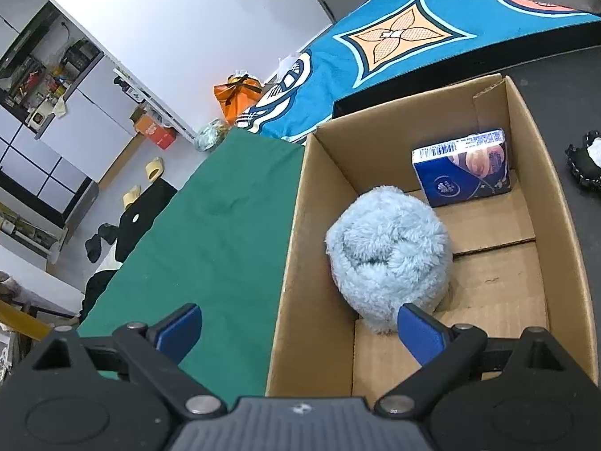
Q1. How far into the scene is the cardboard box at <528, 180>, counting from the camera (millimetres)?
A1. approx. 172 millimetres

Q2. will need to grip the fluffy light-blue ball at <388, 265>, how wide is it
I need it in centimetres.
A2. approx. 7.0 centimetres

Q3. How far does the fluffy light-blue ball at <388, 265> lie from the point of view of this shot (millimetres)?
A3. approx. 181 millimetres

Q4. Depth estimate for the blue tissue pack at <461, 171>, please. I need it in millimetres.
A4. approx. 204 millimetres

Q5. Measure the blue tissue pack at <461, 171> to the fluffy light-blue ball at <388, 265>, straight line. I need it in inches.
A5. approx. 3.4 inches

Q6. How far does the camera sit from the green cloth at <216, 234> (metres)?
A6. approx. 0.405 metres

